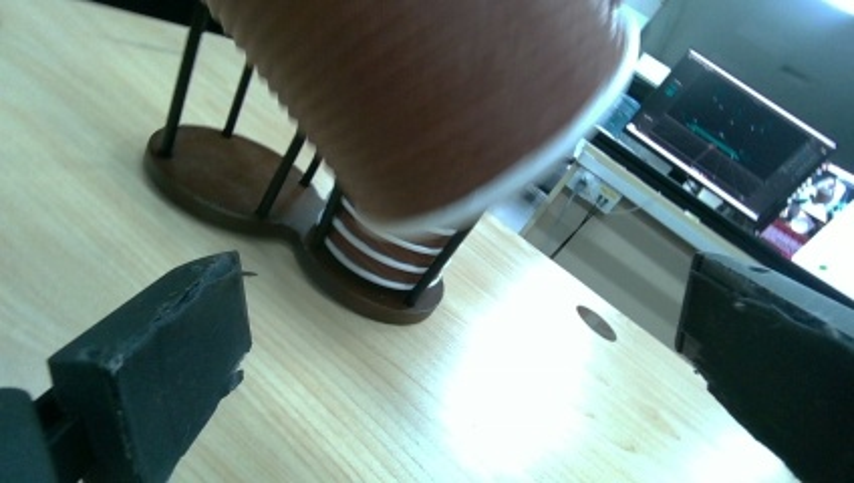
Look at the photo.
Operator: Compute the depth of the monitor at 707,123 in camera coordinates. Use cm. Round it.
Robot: Approximately 164 cm
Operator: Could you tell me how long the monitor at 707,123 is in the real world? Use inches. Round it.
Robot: Approximately 24 in
